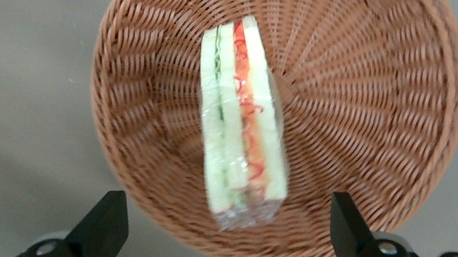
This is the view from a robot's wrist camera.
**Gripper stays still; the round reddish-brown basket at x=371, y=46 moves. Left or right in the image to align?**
left

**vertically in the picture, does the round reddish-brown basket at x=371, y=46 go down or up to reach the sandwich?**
down

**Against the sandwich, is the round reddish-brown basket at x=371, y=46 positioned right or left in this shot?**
right

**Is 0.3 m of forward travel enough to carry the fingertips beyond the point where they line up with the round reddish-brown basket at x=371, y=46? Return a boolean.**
true

